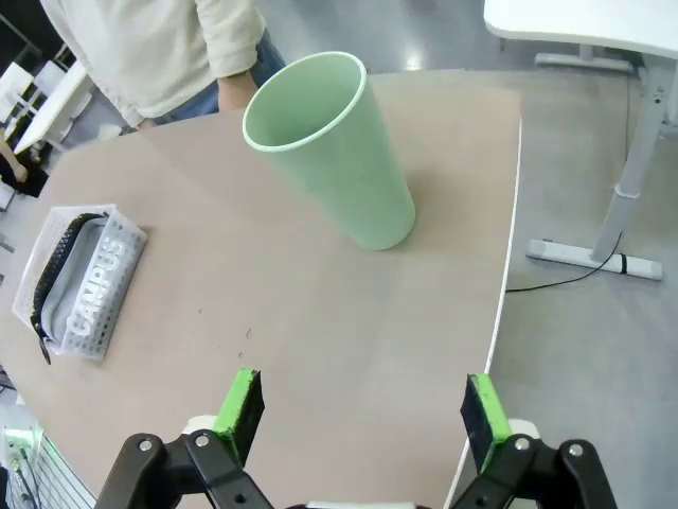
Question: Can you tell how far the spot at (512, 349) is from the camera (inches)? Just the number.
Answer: 38.2

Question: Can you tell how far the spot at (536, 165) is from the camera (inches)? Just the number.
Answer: 44.2

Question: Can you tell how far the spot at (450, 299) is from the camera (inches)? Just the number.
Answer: 11.0

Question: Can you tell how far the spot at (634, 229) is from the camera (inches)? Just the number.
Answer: 35.0

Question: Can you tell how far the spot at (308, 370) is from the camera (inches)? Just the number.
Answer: 12.7

